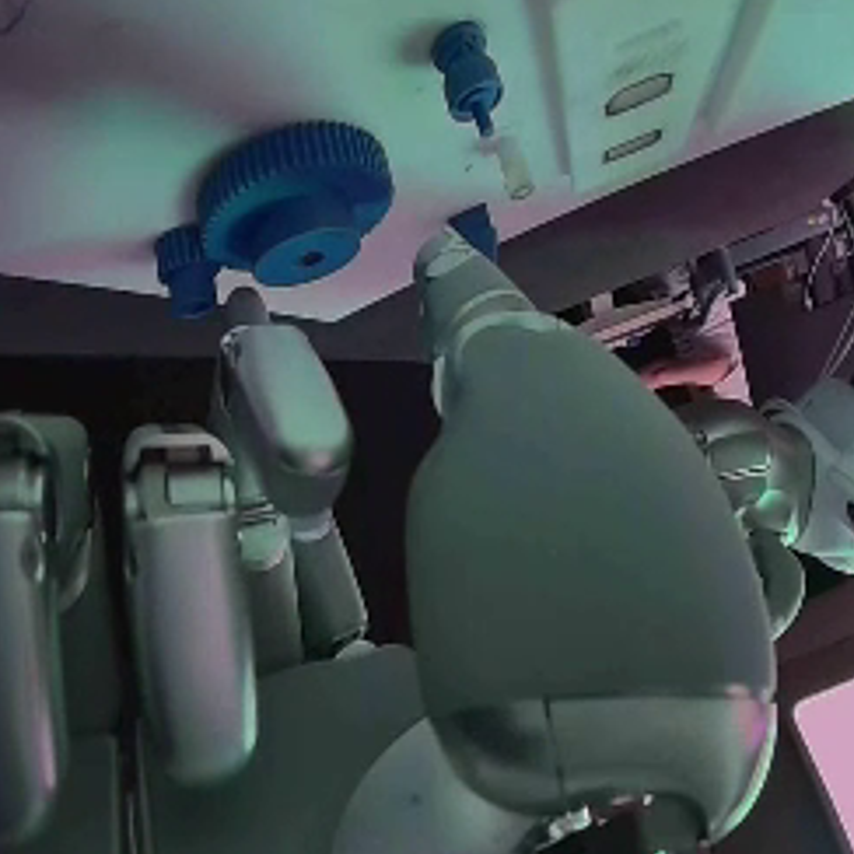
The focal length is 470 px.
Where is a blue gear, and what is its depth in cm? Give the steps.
Location: (299, 204)
Edge pixels: (201, 236), (390, 173)
Span in the image = sqrt((390 - 201)^2 + (236 - 173)^2) = 199 px
True span: about 5.6 cm
Distance from the camera = focal length * true span / span in the image = 470 * 5.6 / 199 = 13.2 cm
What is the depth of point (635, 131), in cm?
15.0
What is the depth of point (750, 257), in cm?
103.0
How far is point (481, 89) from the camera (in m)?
0.099
